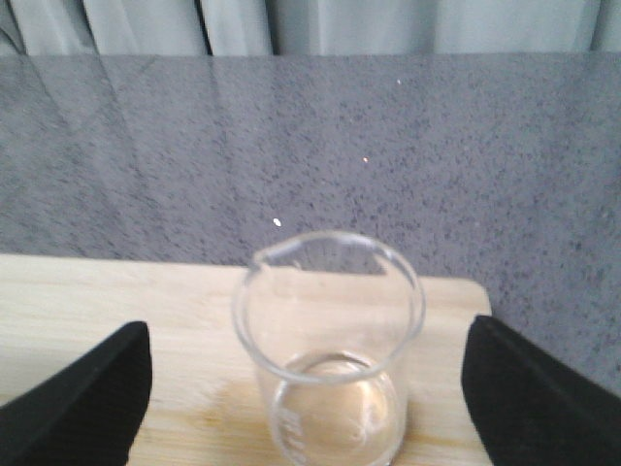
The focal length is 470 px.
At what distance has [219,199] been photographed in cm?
29.0

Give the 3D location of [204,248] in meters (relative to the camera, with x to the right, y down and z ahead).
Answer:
(-0.059, 0.013, 0.255)

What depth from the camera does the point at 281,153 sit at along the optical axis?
0.328 metres

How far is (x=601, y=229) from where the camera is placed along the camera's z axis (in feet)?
0.818

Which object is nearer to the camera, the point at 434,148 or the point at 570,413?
the point at 570,413

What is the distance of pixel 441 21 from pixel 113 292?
394mm

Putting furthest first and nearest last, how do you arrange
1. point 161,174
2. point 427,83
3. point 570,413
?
point 427,83 → point 161,174 → point 570,413

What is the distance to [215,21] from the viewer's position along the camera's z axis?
466 mm

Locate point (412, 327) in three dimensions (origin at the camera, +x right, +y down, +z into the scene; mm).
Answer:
(38, 40, 181)

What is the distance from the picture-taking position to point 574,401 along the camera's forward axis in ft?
0.251

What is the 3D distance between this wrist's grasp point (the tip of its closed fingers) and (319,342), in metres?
0.065

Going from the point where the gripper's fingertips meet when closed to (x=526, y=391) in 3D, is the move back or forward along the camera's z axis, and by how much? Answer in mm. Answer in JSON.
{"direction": "back", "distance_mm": 30}

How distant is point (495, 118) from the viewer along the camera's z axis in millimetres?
348

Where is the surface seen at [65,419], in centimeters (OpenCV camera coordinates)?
(-3.9, 3.1, 7.5)

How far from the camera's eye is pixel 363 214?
270 millimetres

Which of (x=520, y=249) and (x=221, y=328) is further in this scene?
(x=520, y=249)

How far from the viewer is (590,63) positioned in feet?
1.360

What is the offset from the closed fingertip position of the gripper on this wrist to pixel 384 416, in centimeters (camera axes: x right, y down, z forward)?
(2.2, 3.1, 3.9)

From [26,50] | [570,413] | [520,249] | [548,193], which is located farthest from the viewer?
[26,50]

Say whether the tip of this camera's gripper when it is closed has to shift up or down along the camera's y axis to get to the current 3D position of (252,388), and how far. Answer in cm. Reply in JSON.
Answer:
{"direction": "down", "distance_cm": 2.6}

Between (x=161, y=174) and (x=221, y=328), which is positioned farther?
(x=161, y=174)

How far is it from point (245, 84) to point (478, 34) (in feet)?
0.739

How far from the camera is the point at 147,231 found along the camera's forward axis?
26.8 centimetres

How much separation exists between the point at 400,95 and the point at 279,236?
19.3 cm

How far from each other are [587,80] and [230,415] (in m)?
0.384

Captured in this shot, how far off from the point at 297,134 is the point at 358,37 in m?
0.162

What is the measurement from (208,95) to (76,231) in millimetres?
184
